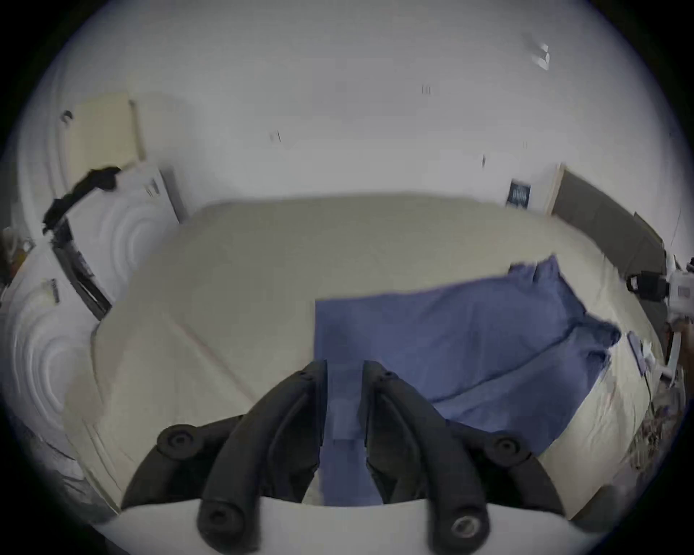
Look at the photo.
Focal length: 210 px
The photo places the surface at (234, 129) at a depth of 658 millimetres.
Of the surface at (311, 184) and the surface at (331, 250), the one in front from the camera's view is the surface at (331, 250).
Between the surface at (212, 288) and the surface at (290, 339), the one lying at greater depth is the surface at (212, 288).
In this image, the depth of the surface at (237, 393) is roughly 236 millimetres.
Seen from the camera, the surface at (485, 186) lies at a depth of 830 millimetres.
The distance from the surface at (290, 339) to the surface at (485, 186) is 1114 millimetres.
